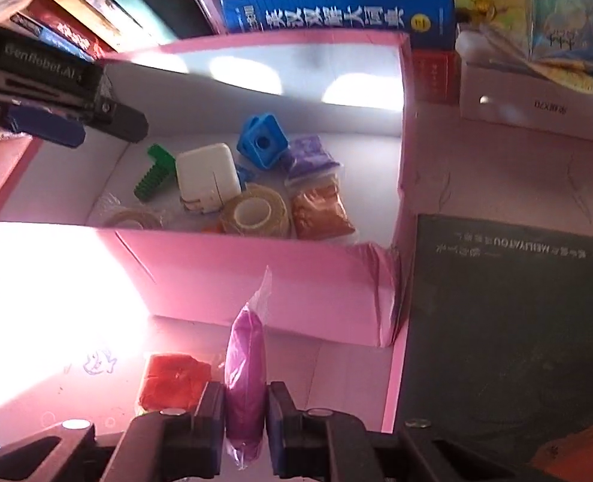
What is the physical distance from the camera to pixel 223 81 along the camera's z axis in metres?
0.380

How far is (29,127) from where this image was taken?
23.2cm

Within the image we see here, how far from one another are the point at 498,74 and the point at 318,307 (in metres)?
0.273

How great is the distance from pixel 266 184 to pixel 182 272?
139 mm

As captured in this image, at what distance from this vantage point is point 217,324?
1.017 ft

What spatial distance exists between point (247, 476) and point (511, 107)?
1.251 feet

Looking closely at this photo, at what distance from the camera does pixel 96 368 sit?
0.301 m

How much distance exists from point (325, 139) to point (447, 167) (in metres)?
0.113

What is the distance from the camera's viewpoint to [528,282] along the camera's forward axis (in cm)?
26.1

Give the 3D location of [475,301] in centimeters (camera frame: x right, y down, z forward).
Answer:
(11.2, 3.5, 25.9)

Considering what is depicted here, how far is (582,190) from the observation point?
13.32 inches

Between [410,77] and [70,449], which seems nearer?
[70,449]

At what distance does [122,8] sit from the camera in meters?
0.393

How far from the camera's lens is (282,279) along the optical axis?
234 millimetres

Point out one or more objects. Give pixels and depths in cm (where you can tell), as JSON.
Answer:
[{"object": "red bag", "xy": [176, 382], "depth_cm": 26.1}, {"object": "box", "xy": [258, 273]}, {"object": "magenta bag", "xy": [247, 376], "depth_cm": 12.3}, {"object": "dark magazine", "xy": [557, 357], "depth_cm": 23.0}]

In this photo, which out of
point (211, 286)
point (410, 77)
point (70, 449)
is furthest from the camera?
point (410, 77)

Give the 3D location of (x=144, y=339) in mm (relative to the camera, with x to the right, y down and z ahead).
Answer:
(-112, 72, 312)

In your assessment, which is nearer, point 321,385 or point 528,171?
point 321,385
